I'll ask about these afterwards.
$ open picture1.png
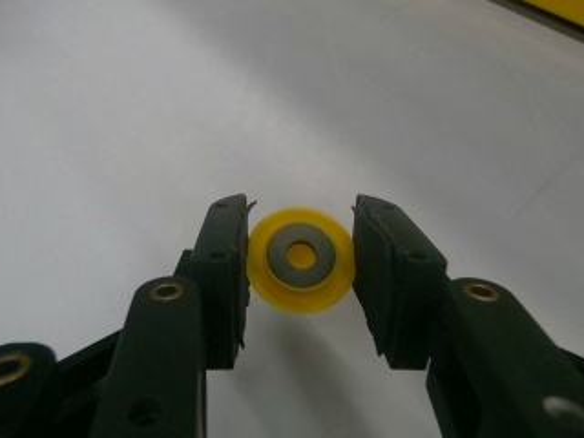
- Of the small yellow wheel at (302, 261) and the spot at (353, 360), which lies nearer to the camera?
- The small yellow wheel at (302, 261)
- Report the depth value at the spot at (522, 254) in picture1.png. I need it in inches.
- 5.8 inches
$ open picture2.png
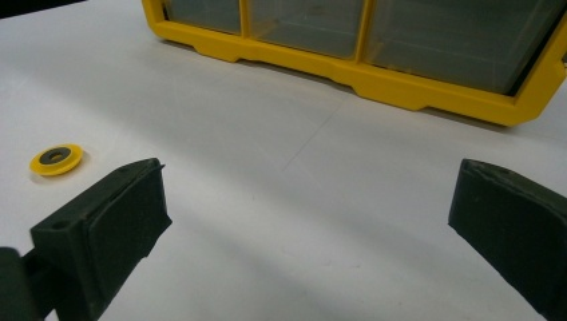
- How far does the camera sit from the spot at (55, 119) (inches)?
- 9.1 inches
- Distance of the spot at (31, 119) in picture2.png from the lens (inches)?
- 9.0 inches
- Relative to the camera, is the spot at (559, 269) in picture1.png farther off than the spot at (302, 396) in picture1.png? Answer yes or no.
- Yes
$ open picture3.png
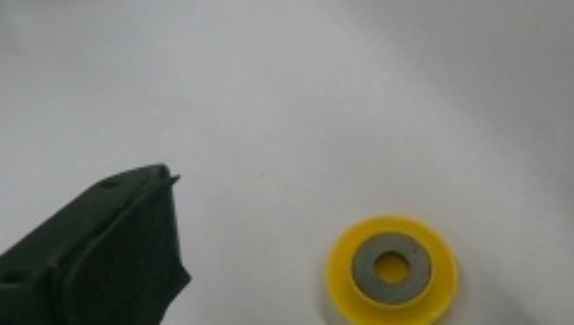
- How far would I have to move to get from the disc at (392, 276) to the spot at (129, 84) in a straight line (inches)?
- 4.1 inches
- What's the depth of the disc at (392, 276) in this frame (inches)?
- 4.7 inches
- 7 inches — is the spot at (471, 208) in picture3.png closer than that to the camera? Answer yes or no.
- Yes
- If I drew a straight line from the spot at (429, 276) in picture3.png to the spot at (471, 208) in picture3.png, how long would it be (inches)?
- 1.1 inches
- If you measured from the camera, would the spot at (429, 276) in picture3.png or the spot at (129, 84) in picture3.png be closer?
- The spot at (429, 276) in picture3.png
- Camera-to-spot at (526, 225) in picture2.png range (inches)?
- 2.6 inches
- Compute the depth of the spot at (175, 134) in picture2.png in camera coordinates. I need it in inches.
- 8.6 inches
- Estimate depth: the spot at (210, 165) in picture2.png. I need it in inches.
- 7.6 inches
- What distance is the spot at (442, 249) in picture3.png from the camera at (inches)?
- 4.7 inches
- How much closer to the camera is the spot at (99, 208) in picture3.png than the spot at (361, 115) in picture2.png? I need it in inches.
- 6.3 inches
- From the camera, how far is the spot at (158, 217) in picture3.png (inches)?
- 3.4 inches
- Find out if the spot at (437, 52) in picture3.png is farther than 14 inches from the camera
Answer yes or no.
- No
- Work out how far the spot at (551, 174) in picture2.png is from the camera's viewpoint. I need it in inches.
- 7.4 inches
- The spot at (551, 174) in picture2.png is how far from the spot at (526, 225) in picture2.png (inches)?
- 6.7 inches
